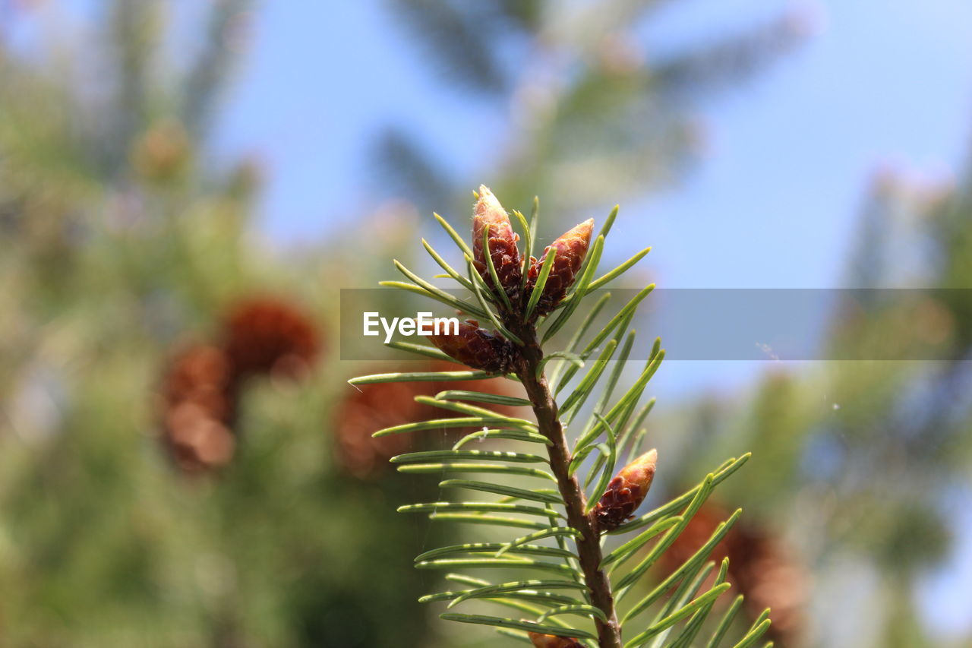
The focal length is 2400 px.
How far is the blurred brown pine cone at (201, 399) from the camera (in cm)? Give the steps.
Opposite edges: (193, 343), (199, 472)
True size ≈ 4.0 cm
Size in pixels = √((199 - 193)² + (472 - 343)²) = 129 px
Depth = focal length · true size / size in pixels = 2400 · 4.0 / 129 = 74.4 cm
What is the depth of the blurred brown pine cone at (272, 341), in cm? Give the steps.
Opposite edges: (221, 336), (322, 336)
True size ≈ 3.3 cm
Size in pixels = 322 - 221 = 101 px
Depth = focal length · true size / size in pixels = 2400 · 3.3 / 101 = 78.4 cm
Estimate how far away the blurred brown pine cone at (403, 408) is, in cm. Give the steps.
Opposite edges: (342, 468), (498, 379)
True size ≈ 4.9 cm
Size in pixels = √((498 - 342)² + (468 - 379)²) = 180 px
Depth = focal length · true size / size in pixels = 2400 · 4.9 / 180 = 65.3 cm
